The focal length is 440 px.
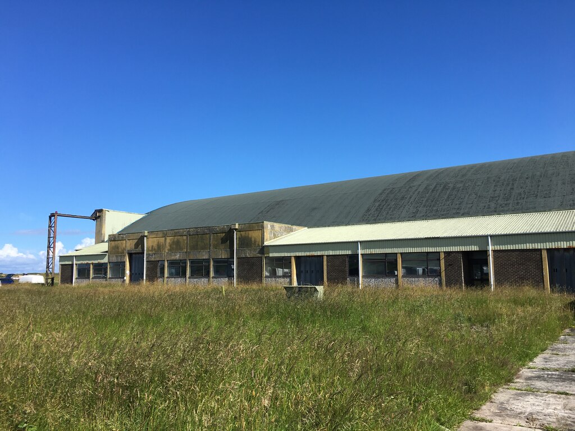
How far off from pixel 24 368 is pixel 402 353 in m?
5.48

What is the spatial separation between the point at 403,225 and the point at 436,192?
6.78m

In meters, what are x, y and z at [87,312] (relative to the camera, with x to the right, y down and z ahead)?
(-5.33, 2.58, 11.83)

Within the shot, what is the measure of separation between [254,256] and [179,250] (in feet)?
31.2

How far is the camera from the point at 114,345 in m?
6.54

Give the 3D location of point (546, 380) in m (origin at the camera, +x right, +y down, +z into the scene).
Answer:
(4.52, 2.87, 7.73)

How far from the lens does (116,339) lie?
293 inches

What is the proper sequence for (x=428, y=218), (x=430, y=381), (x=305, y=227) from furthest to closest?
(x=305, y=227) → (x=428, y=218) → (x=430, y=381)

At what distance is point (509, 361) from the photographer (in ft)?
27.4

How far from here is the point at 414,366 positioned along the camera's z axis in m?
6.90

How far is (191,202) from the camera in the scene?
208 feet

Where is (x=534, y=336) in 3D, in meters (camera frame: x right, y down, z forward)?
(6.13, 3.01, 10.98)

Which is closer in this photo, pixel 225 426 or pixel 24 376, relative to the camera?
pixel 225 426

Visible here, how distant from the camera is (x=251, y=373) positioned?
222 inches

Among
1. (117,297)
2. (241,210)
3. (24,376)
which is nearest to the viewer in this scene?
(24,376)

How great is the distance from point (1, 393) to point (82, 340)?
228cm

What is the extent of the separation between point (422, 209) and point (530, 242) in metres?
12.5

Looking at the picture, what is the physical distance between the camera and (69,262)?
54.4m

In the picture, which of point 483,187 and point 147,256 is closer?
point 483,187

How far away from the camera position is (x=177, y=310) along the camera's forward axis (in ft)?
42.0

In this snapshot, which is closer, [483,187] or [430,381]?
[430,381]

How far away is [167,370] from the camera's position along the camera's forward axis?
5445 mm

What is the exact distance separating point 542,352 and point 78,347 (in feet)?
31.7
